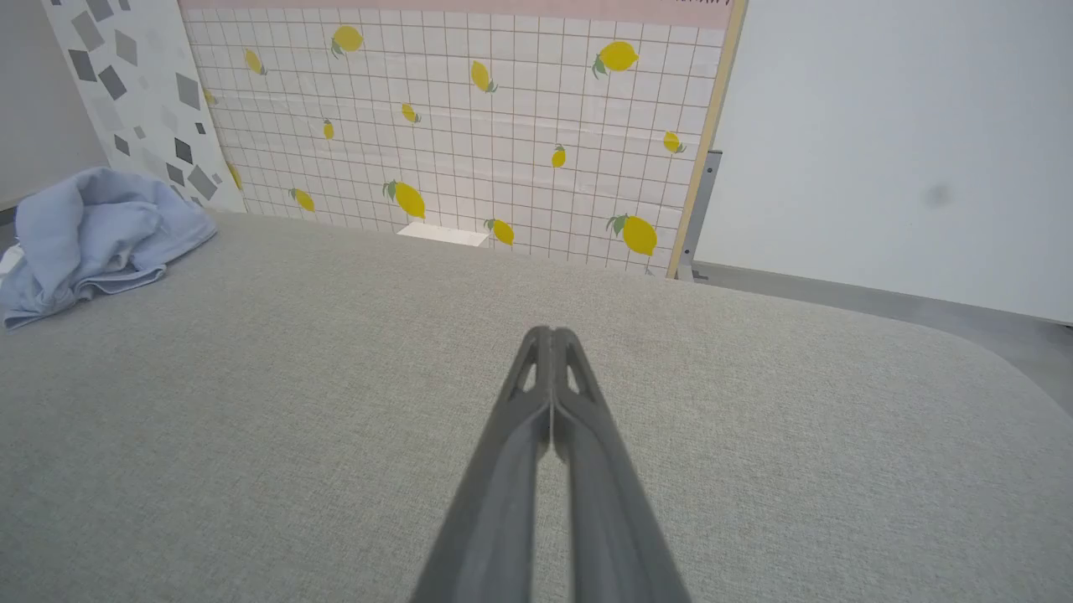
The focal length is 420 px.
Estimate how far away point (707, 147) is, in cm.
83.4
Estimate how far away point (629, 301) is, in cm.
42.6
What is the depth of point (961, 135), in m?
0.848
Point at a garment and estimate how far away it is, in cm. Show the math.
Pixel: (106, 224)
Edge pixels: (76, 174), (115, 292)
Size in the image = √((115 − 76)² + (292 − 174)²) = 124 px
True size ≈ 12.0 cm
Distance from the camera = focal length × true size ÷ size in the image = 420 × 12.0 ÷ 124 = 40.6 cm
